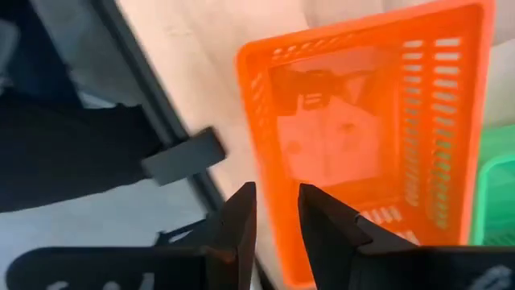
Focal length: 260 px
In the image, to move the green basket seen at [492, 233] to the orange basket seen at [364, 87], is the direction down or up?
Answer:
up
If the gripper heads right from where it is now, is it moving toward the green basket seen at [492, 233]? Write 1 for yes and 0 for no.
Answer:
1
Horizontal position check: is the green basket seen at [492, 233] right or left of the orange basket seen at [364, 87] in the image?
Answer:
right
If the gripper were moved 0.1 metres forward, would its fingertips stop short of the green basket seen at [492, 233]? Write 1 for yes and 0 for no.
Answer:
0
